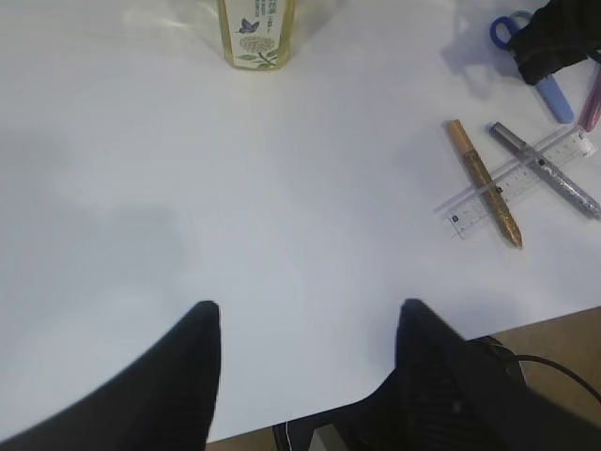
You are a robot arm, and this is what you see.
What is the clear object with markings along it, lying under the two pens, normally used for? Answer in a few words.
Measuring and drawing straight lines
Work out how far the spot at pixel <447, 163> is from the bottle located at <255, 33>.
0.205 m
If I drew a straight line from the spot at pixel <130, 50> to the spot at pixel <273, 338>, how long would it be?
0.283 m
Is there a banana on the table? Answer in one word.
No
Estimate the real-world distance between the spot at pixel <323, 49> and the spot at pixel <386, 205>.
0.159 m
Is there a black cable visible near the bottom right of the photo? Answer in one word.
Yes
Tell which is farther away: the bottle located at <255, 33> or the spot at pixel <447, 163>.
the spot at pixel <447, 163>
